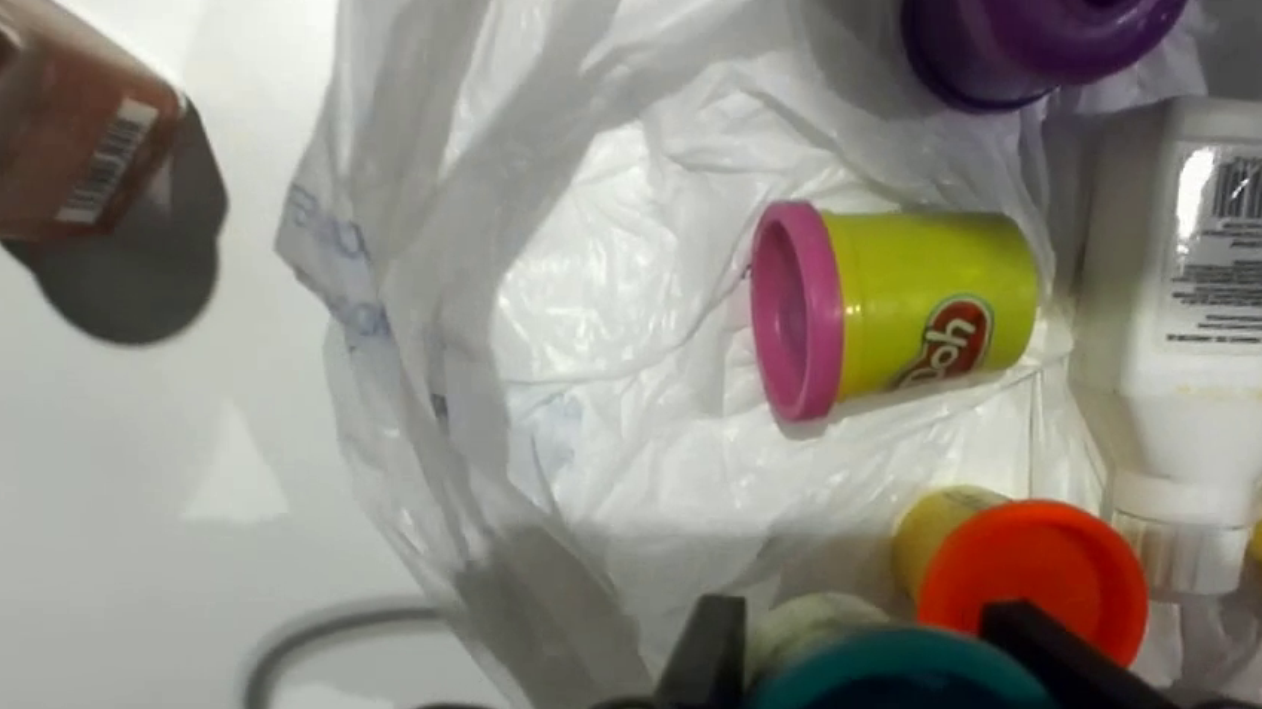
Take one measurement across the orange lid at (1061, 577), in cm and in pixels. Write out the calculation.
True size ≈ 4.8 cm
Edges: (936, 551), (1147, 595)
Apparent size = √((1147 − 936)² + (595 − 551)²) = 216 px
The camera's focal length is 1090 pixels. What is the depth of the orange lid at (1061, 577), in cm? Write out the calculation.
Depth = focal length × true size / apparent size = 1090 × 4.8 / 216 = 24.2 cm
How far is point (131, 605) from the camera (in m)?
0.292
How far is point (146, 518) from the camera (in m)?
0.286
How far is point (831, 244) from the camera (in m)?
0.235
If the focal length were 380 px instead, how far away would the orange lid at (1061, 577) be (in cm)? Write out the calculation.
Depth = focal length × true size / apparent size = 380 × 4.8 / 216 = 8.4 cm
